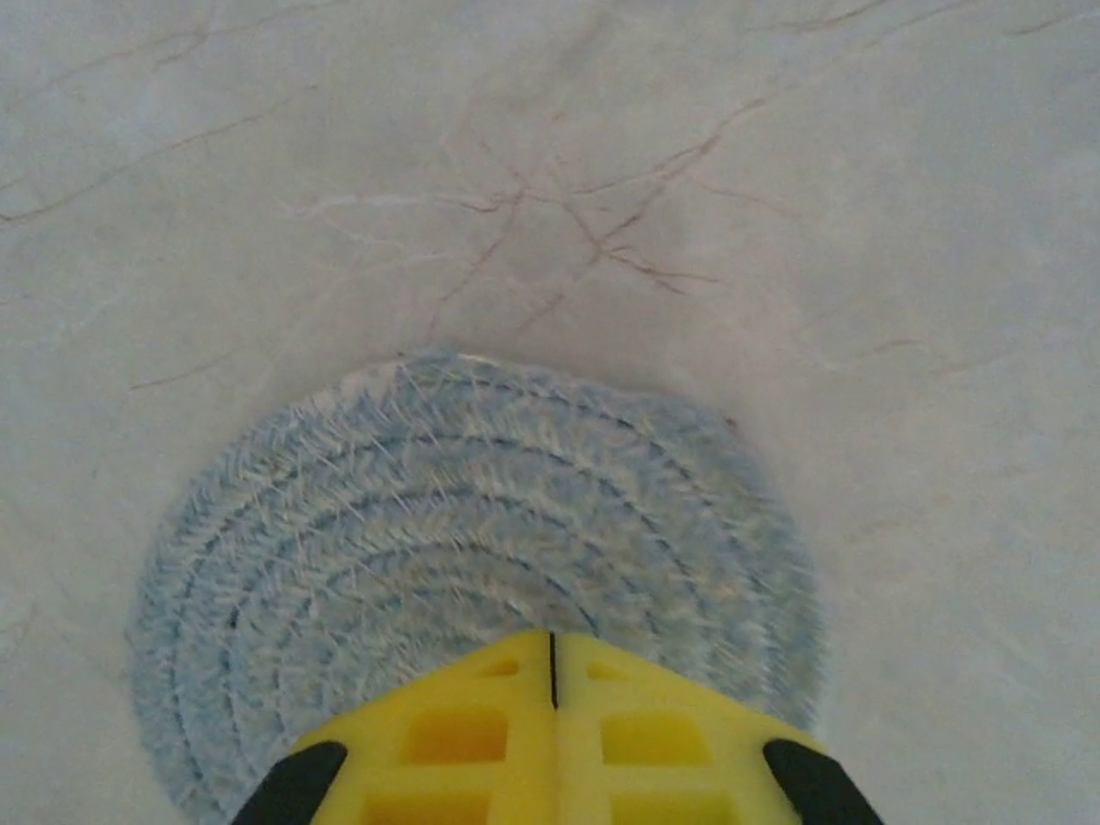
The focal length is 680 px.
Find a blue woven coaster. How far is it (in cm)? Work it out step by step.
Pixel: (449, 502)
Edges: (132, 619), (782, 512)
Span in the image = √((782 − 132)² + (619 − 512)²) = 659 px
Physical span ≈ 10.4 cm
Depth = focal length × physical span / span in the image = 680 × 10.4 / 659 = 10.7 cm
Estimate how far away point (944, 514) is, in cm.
9.9
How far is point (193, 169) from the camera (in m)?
0.09
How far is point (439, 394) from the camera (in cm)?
9.7
